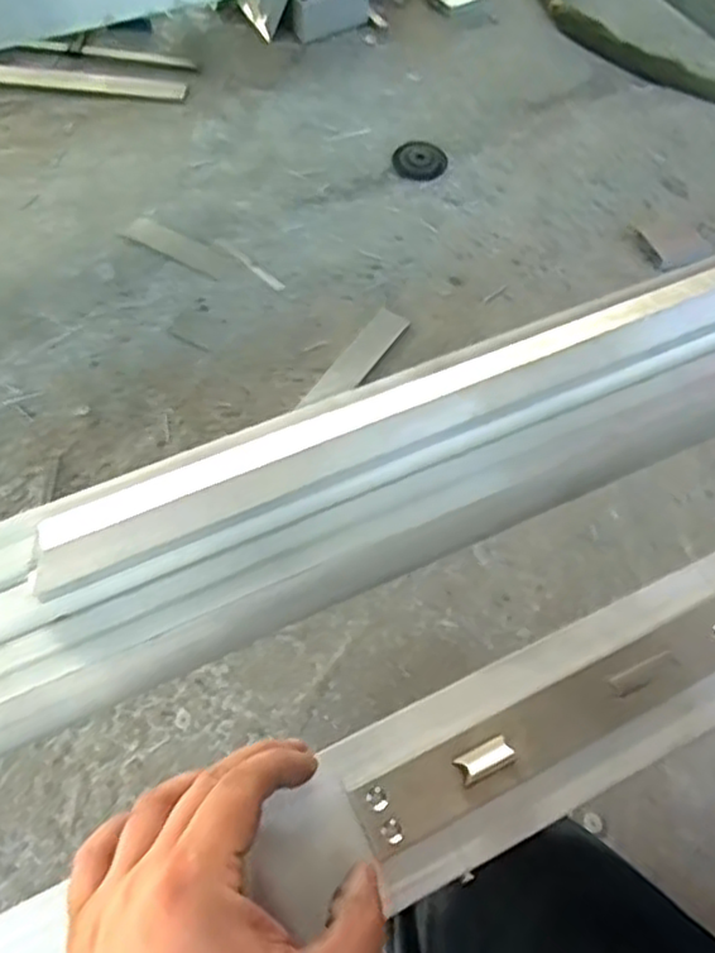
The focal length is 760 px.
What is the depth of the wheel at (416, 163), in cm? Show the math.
Endpoints: (391, 161), (448, 161)
Real size ≈ 9.8 cm
Size in the image = 448 - 391 = 57 px
Distance from the camera = focal length * real size / size in the image = 760 * 9.8 / 57 = 130.7 cm
